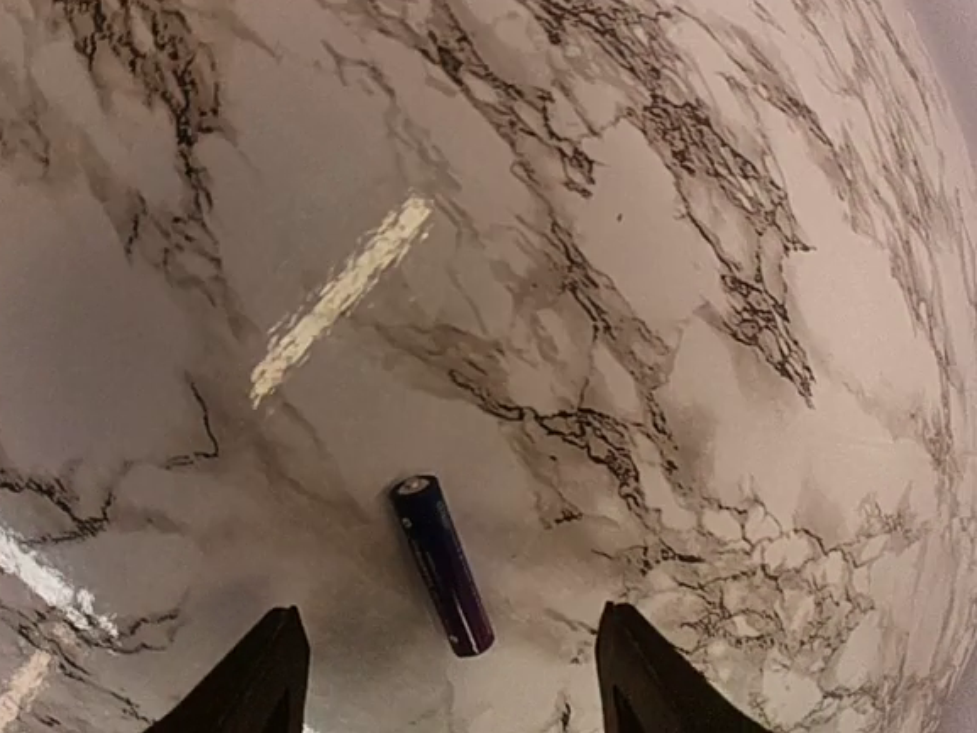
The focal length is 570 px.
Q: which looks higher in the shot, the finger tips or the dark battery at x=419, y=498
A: The dark battery at x=419, y=498.
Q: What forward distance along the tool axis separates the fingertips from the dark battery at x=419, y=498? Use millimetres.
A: 27 millimetres.
